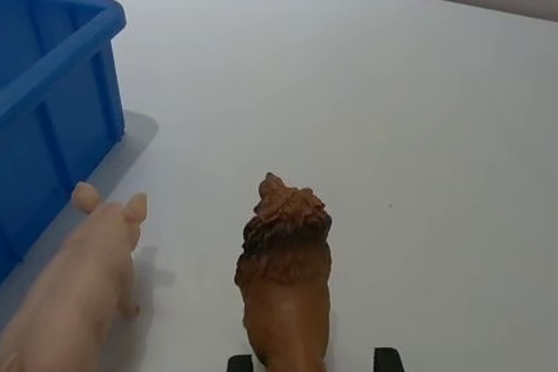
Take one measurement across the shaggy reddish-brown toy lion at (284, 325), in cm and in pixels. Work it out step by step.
Actual size ≈ 2.8 cm
Opposite edges: (243, 325), (328, 325)
Size in the image = 328 - 243 = 85 px
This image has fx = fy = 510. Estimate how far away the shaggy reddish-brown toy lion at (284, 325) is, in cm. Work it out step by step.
Depth = focal length × actual size / size in the image = 510 × 2.8 / 85 = 16.8 cm
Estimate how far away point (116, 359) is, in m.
0.199
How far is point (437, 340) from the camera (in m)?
0.217
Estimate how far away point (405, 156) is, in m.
0.301
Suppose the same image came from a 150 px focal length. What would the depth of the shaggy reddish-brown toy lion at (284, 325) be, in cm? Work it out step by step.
Depth = focal length × actual size / size in the image = 150 × 2.8 / 85 = 4.9 cm
